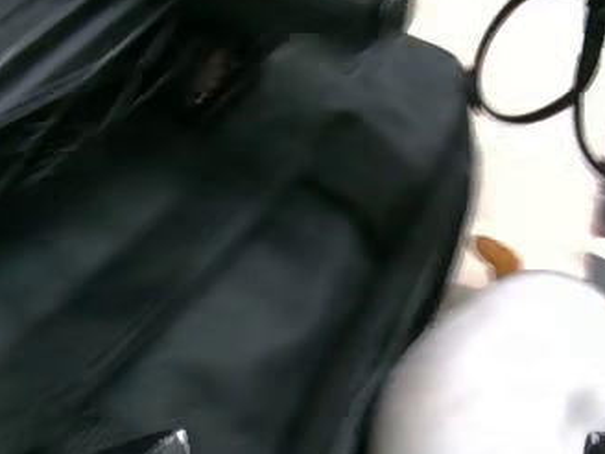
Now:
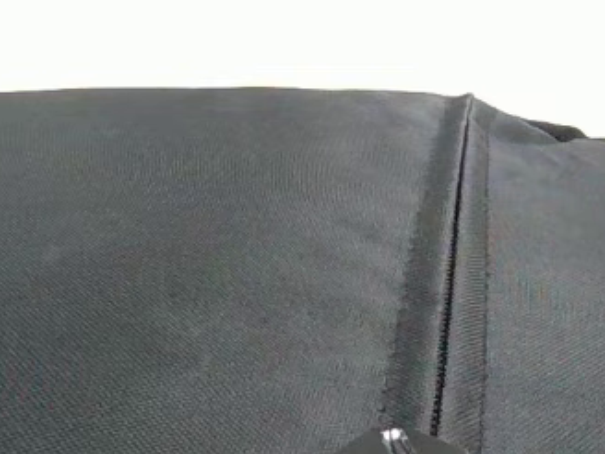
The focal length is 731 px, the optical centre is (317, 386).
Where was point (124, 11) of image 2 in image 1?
out of view
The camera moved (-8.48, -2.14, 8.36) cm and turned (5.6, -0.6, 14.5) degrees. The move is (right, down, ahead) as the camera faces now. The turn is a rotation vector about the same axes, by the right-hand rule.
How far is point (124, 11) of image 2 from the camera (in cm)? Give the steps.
Match in image 1: out of view, so can't triangulate
Depth ≈ 40.6 cm
